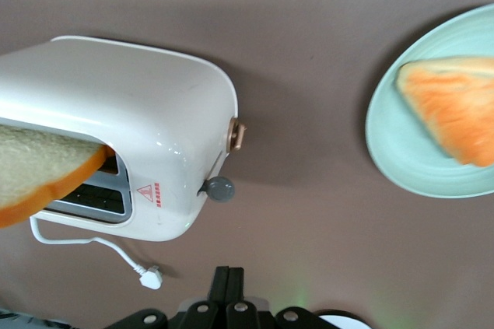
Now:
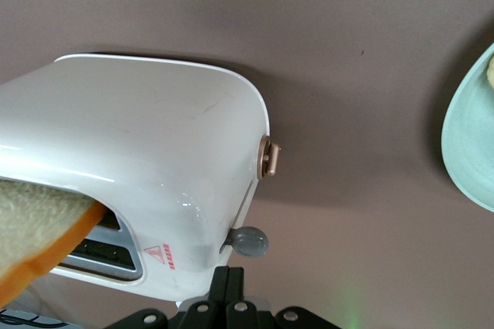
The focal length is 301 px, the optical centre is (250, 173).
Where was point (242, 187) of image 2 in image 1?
[215, 151]
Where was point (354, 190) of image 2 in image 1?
[303, 170]
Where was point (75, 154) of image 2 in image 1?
[90, 107]
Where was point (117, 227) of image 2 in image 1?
[116, 171]
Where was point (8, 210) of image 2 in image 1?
[25, 151]
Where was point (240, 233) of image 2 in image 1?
[213, 181]
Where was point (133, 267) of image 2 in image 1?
[122, 210]
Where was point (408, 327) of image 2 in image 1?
[346, 297]
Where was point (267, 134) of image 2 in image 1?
[235, 117]
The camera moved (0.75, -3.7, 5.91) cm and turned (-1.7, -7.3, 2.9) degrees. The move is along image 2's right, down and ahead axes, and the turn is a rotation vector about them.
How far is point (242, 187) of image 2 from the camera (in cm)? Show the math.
Match in image 1: (215, 151)
Lens distortion: small
With the camera's turn undone = (215, 151) rotated by (1.7, 7.3, -2.9) degrees = (252, 143)
Parallax in y = 143 − 187 = -44 px
Pixels from centre = 143 − 173 = -30 px
Depth = (focal length × move down − pixels from centre × move ahead) ÷ parallax = (301 × (-3.7) − (-30) × 5.91) ÷ (-44) = (-1113.7 − (-177.3)) ÷ (-44) = -936.4 ÷ (-44) = 21.3 cm
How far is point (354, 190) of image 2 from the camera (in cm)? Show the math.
Match in image 1: (303, 170)
Lens distortion: small
With the camera's turn undone = (303, 170) rotated by (1.7, 7.3, -2.9) degrees = (343, 157)
Parallax in y = 157 − 190 = -33 px
Pixels from centre = 157 − 173 = -16 px
Depth = (focal length × move down − pixels from centre × move ahead) ÷ parallax = (301 × (-3.7) − (-16) × 5.91) ÷ (-33) = (-1113.7 − (-94.56)) ÷ (-33) = -1019.14 ÷ (-33) = 30.9 cm
